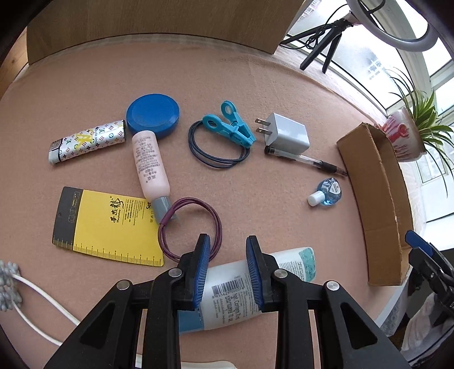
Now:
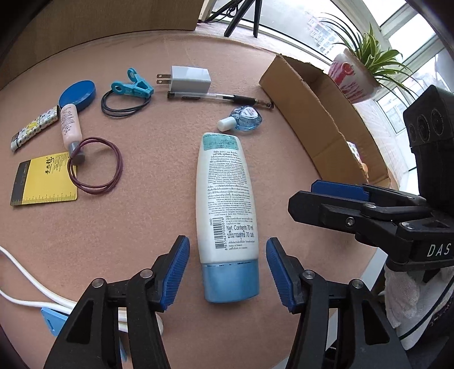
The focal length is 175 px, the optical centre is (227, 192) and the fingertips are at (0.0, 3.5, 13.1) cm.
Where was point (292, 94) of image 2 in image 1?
[367, 169]
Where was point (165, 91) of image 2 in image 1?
[261, 141]
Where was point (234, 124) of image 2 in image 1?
[323, 200]
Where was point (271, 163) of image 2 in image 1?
[338, 240]
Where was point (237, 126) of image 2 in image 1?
[324, 201]
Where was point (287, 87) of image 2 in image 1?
[365, 160]
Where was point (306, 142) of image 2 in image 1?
[364, 216]
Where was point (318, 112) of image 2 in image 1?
[385, 196]
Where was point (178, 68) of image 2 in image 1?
[280, 119]
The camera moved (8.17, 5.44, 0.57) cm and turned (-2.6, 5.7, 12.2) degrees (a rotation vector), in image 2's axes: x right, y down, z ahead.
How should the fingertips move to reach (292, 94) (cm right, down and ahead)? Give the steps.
Match in image 1: (367, 169)
Lens distortion: too large to triangulate
Estimated depth ≈ 20.6 cm
Right of the camera ≈ 9.1 cm
Down from the camera ≈ -13.7 cm
Offset = (right, down, depth) − fingertips = (9.1, -13.7, 20.6) − (0.0, 3.5, 13.1) = (9.1, -17.2, 7.5) cm
Between the fingers? no
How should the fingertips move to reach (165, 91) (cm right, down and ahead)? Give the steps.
Match in image 1: (261, 141)
Lens distortion: too large to triangulate
Estimated depth ≈ 17.7 cm
Right of the camera ≈ -7.6 cm
Down from the camera ≈ -12.3 cm
Offset = (right, down, depth) − fingertips = (-7.6, -12.3, 17.7) − (0.0, 3.5, 13.1) = (-7.6, -15.8, 4.6) cm
Between the fingers? no
